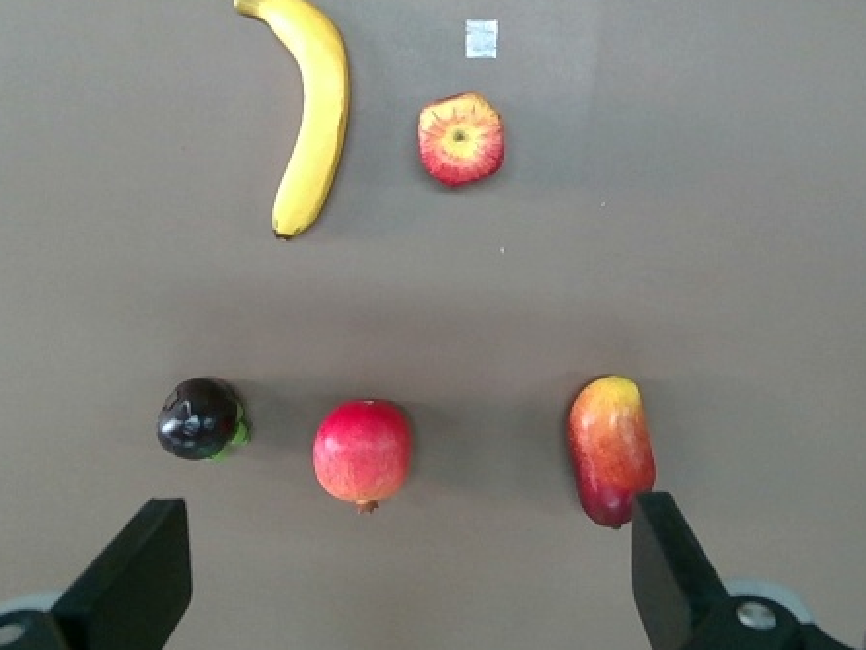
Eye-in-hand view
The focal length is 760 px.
Setting something down next to the elongated red-and-yellow fruit located at (610,442) but not between the elongated red-and-yellow fruit located at (610,442) and the banana, which side of the elongated red-and-yellow fruit located at (610,442) should it go, right or left?
A) left
B) right

B

Ranked by vertical place in the image, with rank 1 nearest the top edge, which of the elongated red-and-yellow fruit located at (610,442) or the banana has the higher-numbered rank?
A) the banana
B) the elongated red-and-yellow fruit

B

If the image centre were the origin and the x-axis pointed right, would the elongated red-and-yellow fruit located at (610,442)'s x value be negative or positive?
A) negative
B) positive

B

To crop the elongated red-and-yellow fruit located at (610,442) out of the photo while keeping the banana, which edge should you trim from: top or bottom?
A) top
B) bottom

B

Suppose the robot wants the banana dead centre in its view. Should it rotate the camera right or left?
A) left
B) right

A

